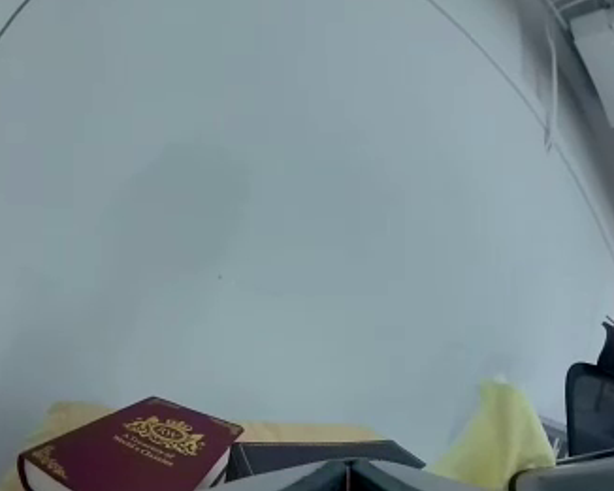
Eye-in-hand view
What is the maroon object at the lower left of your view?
A hardcover book
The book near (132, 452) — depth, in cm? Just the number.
21.3
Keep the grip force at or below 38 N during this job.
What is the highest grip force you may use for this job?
The highest grip force I may use is 38 N.
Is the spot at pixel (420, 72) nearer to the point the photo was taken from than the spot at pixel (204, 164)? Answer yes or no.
No.
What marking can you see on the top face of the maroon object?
It has a gold crest with gold lettering below it.
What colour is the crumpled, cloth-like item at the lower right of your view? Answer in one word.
Yellow
